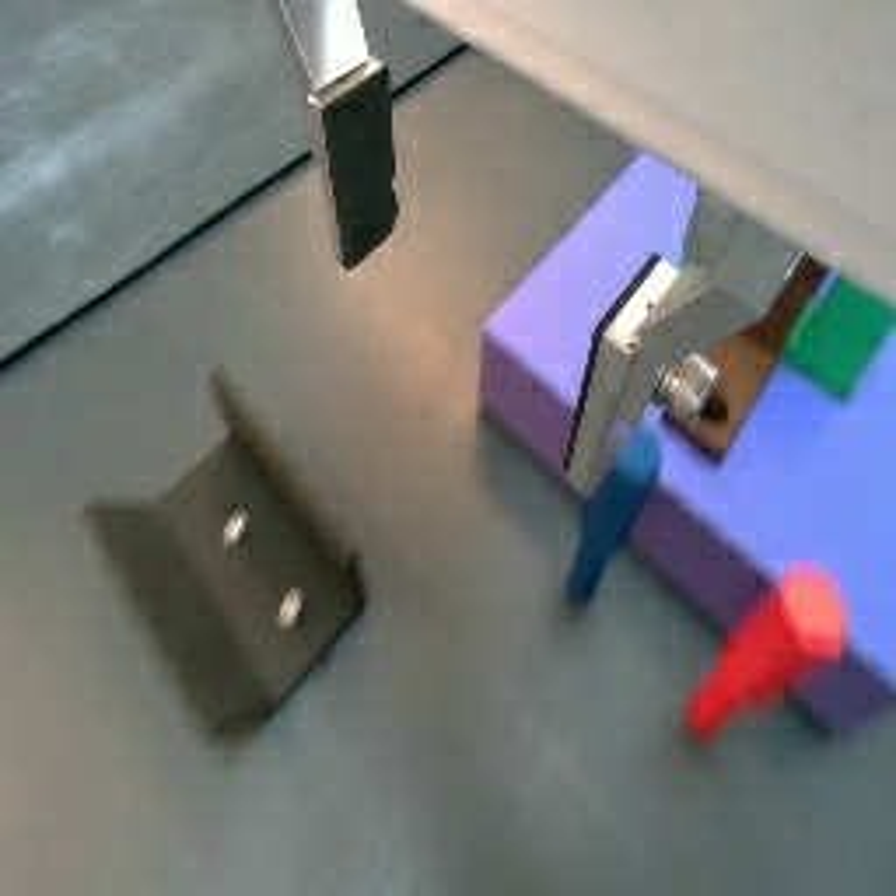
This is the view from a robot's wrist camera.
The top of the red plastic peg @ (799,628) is 0.099 m above the table.
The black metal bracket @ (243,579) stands 0.048 m high.
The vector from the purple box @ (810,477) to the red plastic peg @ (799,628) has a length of 0.105 m.
